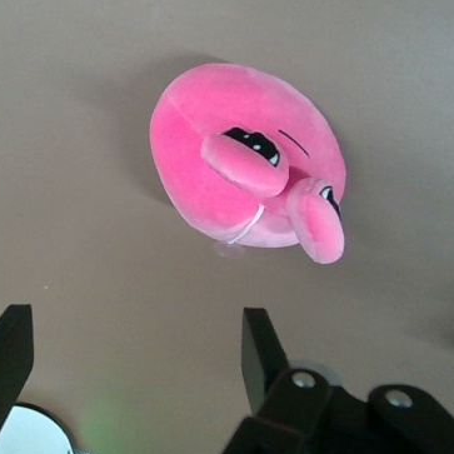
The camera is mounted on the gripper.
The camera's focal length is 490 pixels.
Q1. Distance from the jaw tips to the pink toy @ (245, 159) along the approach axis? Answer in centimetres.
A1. Looking down the gripper's axis, the fingertips are behind the pink toy @ (245, 159) by 15.9 centimetres.

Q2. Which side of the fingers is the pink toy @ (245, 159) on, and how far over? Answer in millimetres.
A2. The lateral move that lines the hand up with the pink toy @ (245, 159) is 61 millimetres right.

